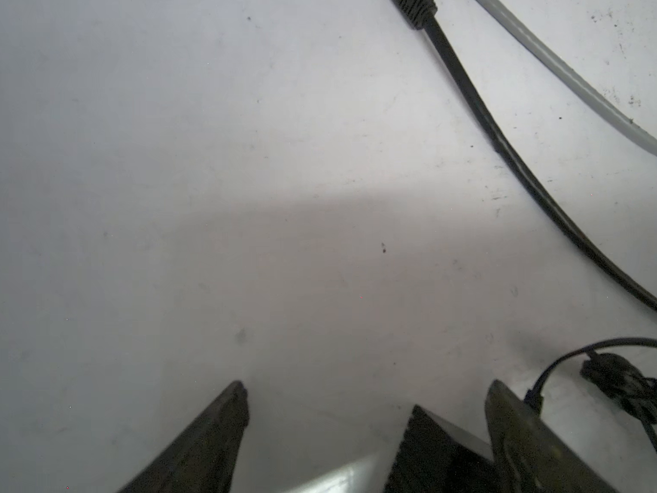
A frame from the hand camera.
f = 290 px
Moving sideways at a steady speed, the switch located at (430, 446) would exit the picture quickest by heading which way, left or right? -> right
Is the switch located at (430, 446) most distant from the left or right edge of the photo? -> left
